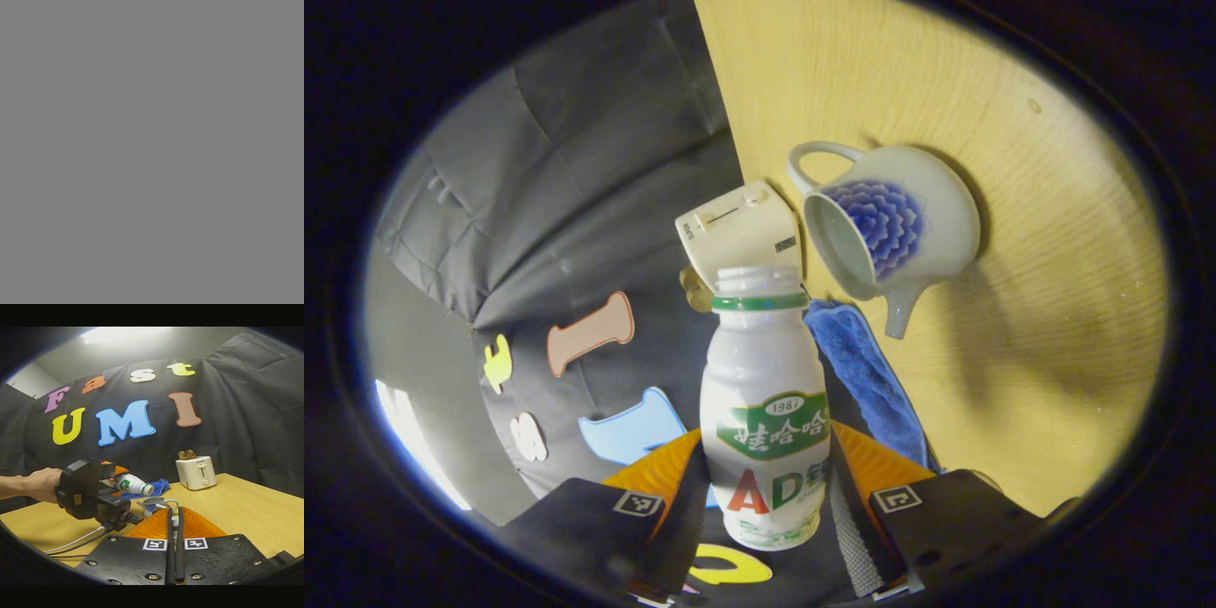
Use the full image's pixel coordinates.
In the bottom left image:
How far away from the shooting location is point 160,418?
760 millimetres

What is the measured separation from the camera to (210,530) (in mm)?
81

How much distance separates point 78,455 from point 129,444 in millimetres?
378

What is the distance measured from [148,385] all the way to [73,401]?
0.640 metres

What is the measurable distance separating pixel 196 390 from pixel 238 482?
2.258 feet

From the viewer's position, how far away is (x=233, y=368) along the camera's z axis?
1.815ft

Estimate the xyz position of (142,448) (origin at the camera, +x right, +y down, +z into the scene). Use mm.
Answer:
(-53, -48, 771)

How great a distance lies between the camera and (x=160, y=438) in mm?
758

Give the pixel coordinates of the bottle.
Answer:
(132, 484)

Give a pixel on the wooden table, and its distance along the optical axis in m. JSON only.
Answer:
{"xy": [254, 514], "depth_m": 0.197}

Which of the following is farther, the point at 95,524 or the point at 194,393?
the point at 194,393

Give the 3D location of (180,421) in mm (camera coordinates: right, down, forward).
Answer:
(166, -230, 747)

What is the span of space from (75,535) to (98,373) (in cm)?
130.6

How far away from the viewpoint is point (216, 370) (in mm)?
680

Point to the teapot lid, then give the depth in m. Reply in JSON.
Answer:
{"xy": [174, 522], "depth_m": 0.104}

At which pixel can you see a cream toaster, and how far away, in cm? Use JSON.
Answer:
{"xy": [196, 472], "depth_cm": 50.5}

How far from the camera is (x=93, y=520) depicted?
37.3cm

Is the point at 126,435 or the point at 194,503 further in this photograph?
the point at 126,435

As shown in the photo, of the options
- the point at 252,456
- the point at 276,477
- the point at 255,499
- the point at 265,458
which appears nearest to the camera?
the point at 255,499

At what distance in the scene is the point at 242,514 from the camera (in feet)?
0.724

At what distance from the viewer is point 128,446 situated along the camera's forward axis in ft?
2.554
